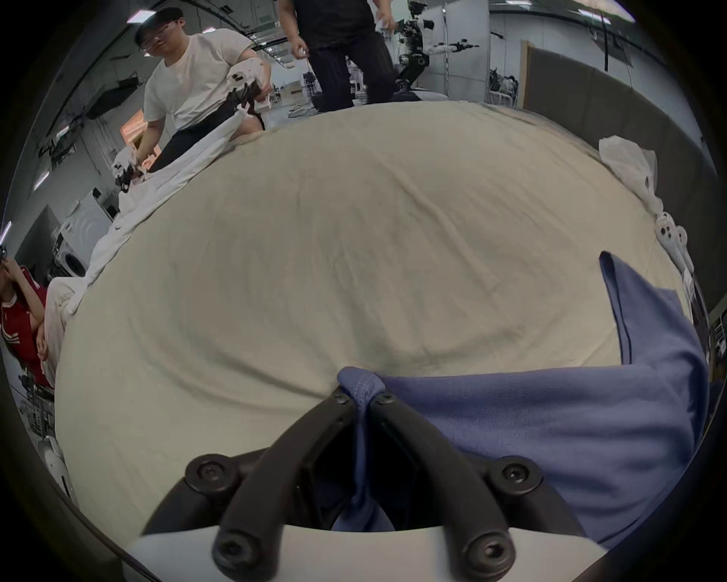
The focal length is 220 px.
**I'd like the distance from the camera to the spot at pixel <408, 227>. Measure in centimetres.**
15.3 cm.

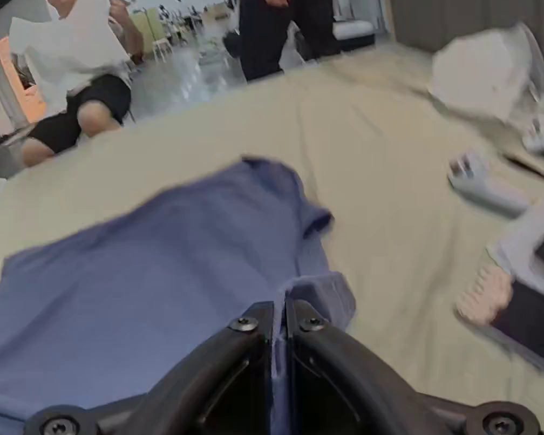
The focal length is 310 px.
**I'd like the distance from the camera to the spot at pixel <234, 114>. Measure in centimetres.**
77.2 cm.

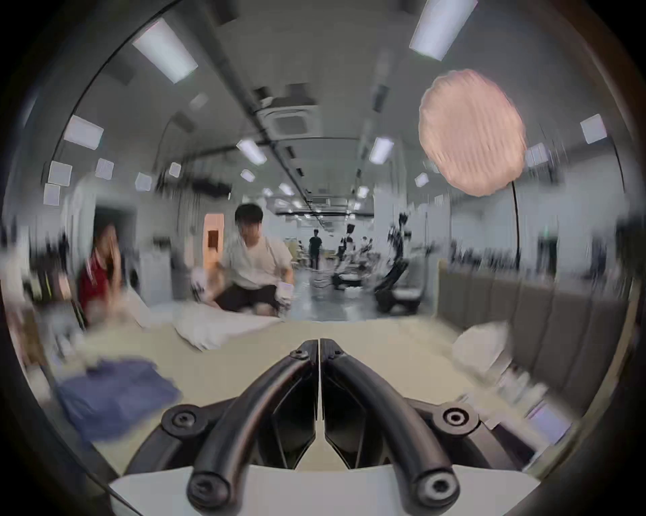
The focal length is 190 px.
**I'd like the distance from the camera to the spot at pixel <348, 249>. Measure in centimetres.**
443.2 cm.

